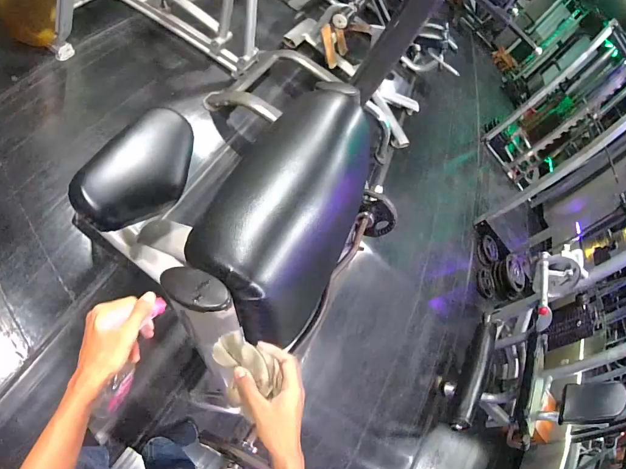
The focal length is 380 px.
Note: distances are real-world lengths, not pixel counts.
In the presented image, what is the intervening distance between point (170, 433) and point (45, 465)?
3.496 ft

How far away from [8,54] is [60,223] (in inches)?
45.10

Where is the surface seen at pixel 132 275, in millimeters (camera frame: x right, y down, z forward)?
(-675, 169, 1301)

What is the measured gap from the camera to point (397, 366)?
1972 millimetres

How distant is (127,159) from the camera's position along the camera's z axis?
877 millimetres

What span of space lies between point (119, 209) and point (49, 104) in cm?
109.5

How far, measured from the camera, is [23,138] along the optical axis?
4.112 feet

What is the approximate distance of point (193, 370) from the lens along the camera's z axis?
126.3cm

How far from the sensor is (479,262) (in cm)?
262.5

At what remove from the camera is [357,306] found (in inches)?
79.66

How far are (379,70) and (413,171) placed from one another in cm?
130.5

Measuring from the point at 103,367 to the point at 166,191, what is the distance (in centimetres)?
67.0

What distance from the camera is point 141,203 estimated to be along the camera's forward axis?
0.882 m

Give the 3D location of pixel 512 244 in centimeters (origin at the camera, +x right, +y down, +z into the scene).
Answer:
(165.5, 11.7, 274.6)

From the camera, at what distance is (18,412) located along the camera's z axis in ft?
2.931

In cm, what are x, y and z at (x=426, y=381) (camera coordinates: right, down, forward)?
(71.6, 85.5, 203.9)

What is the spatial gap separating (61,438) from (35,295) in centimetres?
108.9

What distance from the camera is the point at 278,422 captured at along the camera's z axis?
0.408 m
